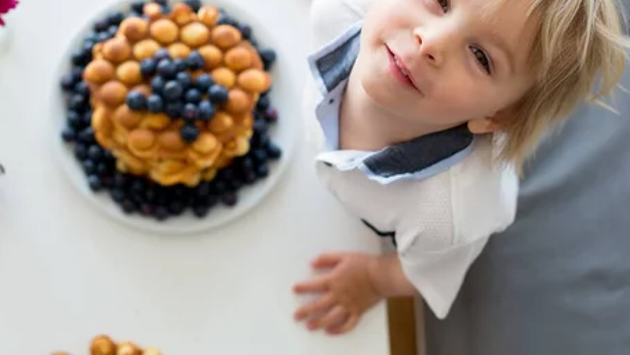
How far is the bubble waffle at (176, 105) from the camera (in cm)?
90.0
